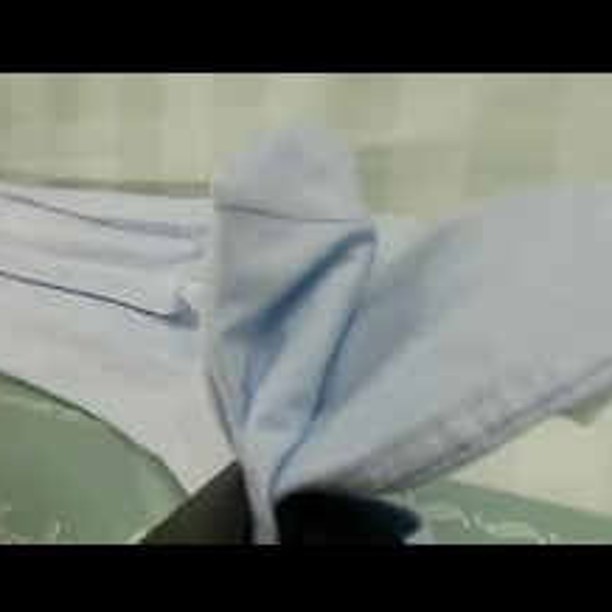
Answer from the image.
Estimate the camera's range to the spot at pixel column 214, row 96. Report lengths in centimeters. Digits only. 38.7
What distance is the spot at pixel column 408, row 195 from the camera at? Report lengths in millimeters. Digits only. 324
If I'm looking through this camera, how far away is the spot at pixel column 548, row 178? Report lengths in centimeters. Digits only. 29.4
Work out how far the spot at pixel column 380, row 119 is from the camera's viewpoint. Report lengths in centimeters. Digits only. 33.2
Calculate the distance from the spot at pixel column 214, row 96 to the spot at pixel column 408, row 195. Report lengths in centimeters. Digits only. 14.0
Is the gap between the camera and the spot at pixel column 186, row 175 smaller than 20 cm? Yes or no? no
